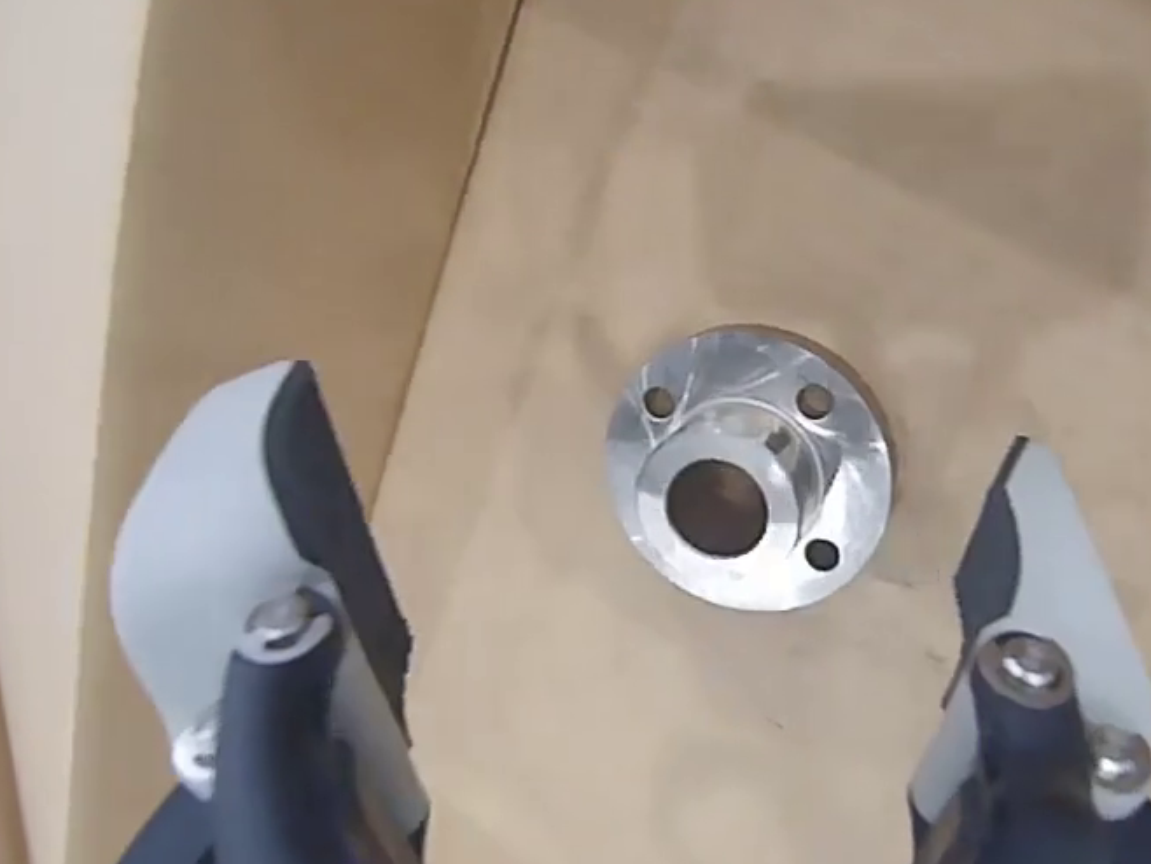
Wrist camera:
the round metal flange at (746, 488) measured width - 5.5 cm.
